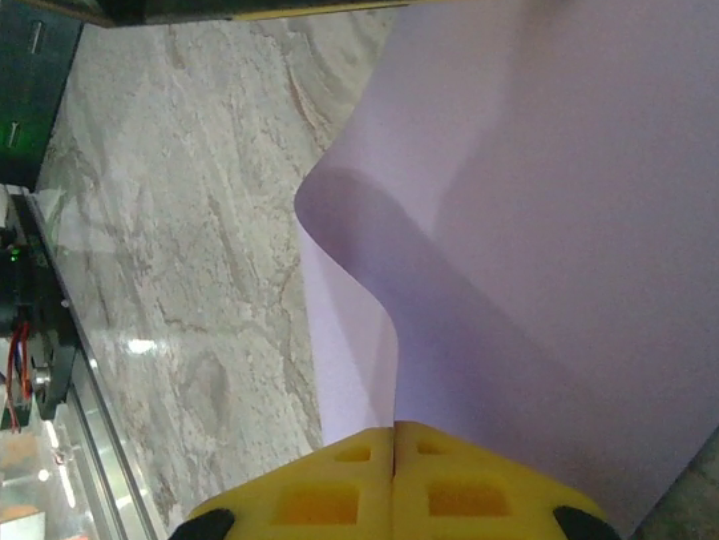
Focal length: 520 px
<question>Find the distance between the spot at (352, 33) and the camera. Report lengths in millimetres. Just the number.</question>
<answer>131</answer>
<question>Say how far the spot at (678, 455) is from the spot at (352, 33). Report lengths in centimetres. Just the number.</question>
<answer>11.6</answer>
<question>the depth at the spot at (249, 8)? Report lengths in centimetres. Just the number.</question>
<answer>6.7</answer>
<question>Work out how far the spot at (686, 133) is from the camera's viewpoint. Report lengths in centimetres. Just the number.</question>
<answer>7.4</answer>
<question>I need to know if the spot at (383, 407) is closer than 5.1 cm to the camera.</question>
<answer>No</answer>
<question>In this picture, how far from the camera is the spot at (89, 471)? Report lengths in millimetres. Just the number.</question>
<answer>297</answer>
